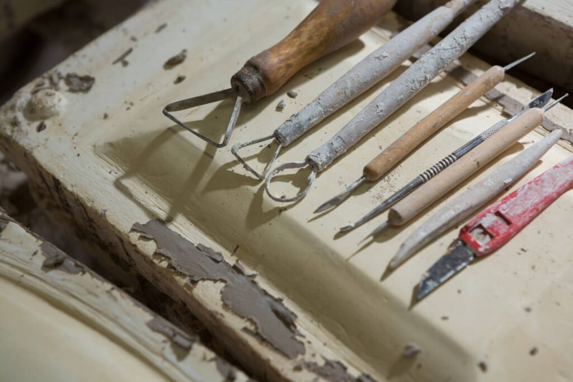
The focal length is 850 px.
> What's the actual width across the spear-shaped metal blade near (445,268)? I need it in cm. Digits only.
1.2
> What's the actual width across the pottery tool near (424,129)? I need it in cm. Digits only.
1.1
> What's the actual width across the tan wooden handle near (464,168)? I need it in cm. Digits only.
1.2
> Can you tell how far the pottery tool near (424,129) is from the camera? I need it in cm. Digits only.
52.2
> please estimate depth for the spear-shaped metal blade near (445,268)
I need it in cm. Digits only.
47.6
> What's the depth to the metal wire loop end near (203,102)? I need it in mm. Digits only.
544
